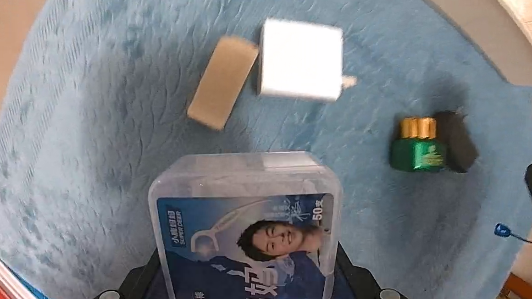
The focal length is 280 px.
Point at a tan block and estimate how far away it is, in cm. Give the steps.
Pixel: (224, 83)
Opposite edges: (204, 72), (241, 90)
Apparent size = sqrt((241 - 204)^2 + (90 - 72)^2) = 41 px
Real size: about 2.6 cm
Depth = focal length * real size / apparent size = 280 * 2.6 / 41 = 17.8 cm
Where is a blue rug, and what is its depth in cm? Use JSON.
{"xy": [118, 56], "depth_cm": 19.3}
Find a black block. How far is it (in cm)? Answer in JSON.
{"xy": [457, 141], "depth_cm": 19.5}
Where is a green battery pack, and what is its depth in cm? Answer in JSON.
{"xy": [418, 145], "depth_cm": 18.4}
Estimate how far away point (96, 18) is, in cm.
18.6
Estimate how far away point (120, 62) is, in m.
0.194
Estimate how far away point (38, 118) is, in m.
0.196
